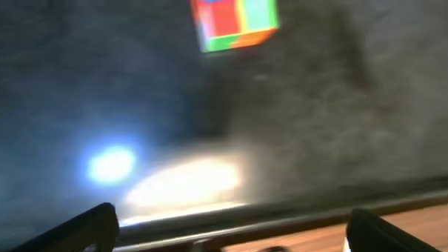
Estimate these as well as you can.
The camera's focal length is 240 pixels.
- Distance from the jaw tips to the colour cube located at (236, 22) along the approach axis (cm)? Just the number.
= 11.8
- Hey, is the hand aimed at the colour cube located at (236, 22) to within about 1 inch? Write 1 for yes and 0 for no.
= 0
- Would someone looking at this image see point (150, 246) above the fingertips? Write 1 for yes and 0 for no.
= 0
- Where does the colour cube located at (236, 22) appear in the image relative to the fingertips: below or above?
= above
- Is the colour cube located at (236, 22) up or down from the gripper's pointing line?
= up
